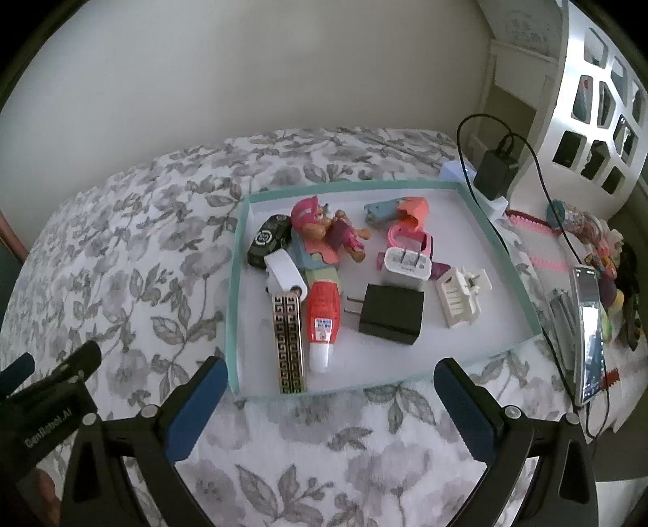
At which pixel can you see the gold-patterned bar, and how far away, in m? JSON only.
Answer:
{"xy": [290, 345], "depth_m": 0.182}

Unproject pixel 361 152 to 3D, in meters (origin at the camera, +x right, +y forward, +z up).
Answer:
(0.056, 0.387, 0.231)

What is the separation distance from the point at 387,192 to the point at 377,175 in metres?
0.054

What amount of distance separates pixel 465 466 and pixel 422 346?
4.89 inches

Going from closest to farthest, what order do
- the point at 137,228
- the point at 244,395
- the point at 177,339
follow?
1. the point at 244,395
2. the point at 177,339
3. the point at 137,228

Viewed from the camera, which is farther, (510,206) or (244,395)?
(510,206)

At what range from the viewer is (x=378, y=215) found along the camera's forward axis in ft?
0.859

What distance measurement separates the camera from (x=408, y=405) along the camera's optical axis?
0.609ft

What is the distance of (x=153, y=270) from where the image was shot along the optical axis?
10.56 inches

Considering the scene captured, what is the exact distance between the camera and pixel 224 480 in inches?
5.92

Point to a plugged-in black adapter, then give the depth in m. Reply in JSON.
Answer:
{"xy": [494, 168], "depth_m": 0.247}

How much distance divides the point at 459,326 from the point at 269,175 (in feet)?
1.085

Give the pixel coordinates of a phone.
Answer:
[587, 333]

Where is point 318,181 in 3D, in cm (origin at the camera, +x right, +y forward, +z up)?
(-1.5, 33.9, 15.1)

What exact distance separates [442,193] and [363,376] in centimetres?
26.8

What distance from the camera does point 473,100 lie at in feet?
1.294

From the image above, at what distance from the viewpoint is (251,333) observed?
0.223 m

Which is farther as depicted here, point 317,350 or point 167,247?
point 167,247

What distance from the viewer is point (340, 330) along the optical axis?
8.75 inches

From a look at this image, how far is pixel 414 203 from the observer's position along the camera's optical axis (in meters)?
0.258
